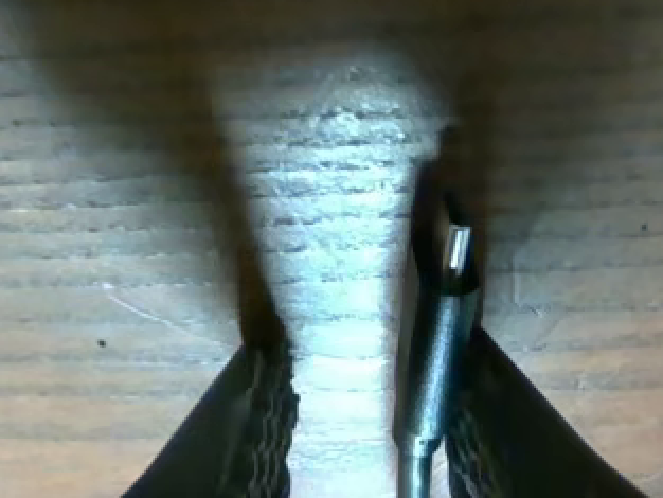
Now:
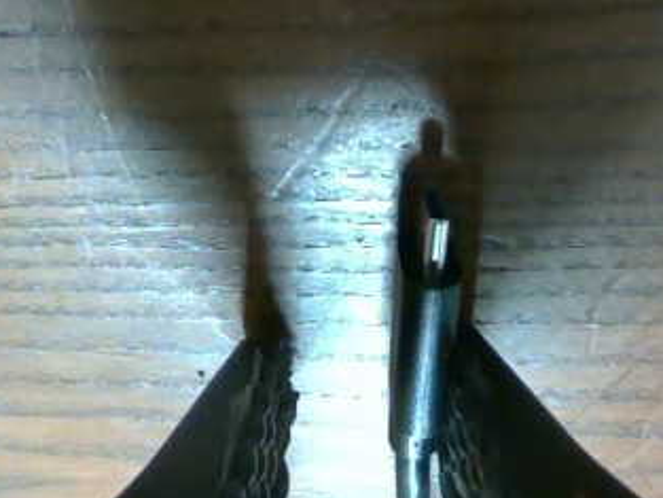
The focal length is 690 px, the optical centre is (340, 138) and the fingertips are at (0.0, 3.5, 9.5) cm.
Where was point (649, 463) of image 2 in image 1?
[589, 415]
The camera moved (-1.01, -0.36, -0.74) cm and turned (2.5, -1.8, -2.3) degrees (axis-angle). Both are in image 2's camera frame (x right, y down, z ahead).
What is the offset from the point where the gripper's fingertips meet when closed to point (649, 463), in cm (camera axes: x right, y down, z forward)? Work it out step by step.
In image 1: (589, 415)
Lens distortion: small
Corrected for the turn = (589, 415) rotated by (-2.5, 1.8, 2.3) degrees = (607, 465)
Parallax in x = 607 - 649 = -42 px
Pixels from centre = 607 - 340 = 267 px
Depth = (focal length · move right - pixels from centre · move ahead) / parallax = (690 · (-1.01) - 267 · (-0.74)) / (-42) = (-696.9 - (-197.58)) / (-42) = -499.32 / (-42) = 11.9 cm
Right of the camera = (x - centre x) · depth / focal length = (649 - 340) · 11.9 / 690 = 5.3 cm
Down from the camera = (y - centre y) · depth / focal length = (463 - 138) · 11.9 / 690 = 5.6 cm
From the fingertips = (right, down, depth) - fingertips = (5.3, 5.6, 11.9) - (0.0, 3.5, 9.5) = (5.3, 2.1, 2.4) cm
If I closed now, would that point be between the fingertips? no
